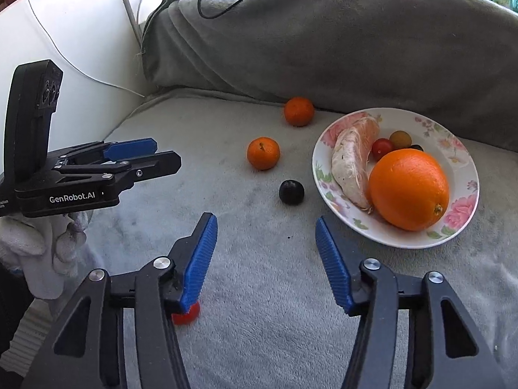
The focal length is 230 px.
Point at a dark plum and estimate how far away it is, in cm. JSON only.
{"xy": [291, 192], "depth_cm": 21.3}
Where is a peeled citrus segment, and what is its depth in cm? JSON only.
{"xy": [352, 161], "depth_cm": 19.1}
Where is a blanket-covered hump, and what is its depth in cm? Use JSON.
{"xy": [356, 45], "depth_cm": 22.9}
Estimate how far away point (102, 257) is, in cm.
20.1
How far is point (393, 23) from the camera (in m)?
0.190
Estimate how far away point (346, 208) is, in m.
0.178
